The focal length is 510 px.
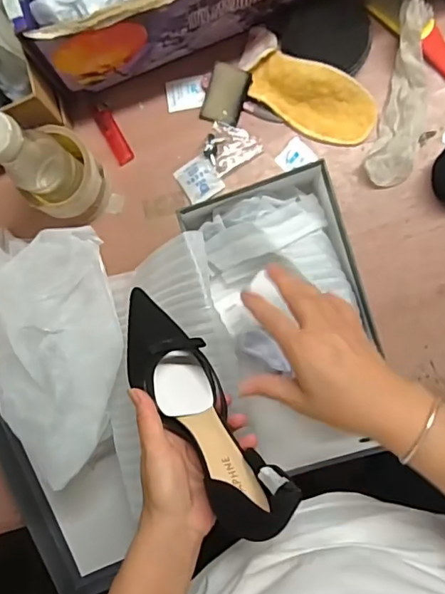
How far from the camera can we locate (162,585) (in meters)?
0.361

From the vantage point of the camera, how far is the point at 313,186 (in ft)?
1.977

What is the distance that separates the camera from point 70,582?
58.5 cm

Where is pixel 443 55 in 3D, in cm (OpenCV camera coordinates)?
(23.8, -25.9, 61.8)

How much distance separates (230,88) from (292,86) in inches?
2.72

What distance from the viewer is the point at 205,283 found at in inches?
20.68

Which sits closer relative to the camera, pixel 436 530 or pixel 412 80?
pixel 436 530

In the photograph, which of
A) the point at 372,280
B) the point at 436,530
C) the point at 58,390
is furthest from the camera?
the point at 372,280

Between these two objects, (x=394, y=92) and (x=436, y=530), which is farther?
(x=394, y=92)

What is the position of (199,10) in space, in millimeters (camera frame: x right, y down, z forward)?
(-27, -284, 551)

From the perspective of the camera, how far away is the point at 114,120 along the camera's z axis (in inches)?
24.85

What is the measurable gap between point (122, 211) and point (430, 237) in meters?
0.360

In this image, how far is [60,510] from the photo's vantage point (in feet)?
1.913

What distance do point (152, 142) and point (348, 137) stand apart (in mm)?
226

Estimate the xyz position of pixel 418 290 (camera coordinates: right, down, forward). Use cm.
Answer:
(22.1, -0.2, 61.2)

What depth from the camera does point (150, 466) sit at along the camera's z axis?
38.9 cm

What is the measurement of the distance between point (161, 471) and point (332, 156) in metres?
0.414

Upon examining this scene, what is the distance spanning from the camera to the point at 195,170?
0.624 m

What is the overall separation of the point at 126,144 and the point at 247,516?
1.471 feet

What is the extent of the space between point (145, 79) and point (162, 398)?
40.5 cm

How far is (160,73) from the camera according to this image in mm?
642

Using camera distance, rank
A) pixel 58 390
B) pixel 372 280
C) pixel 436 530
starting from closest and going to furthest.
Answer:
1. pixel 436 530
2. pixel 58 390
3. pixel 372 280
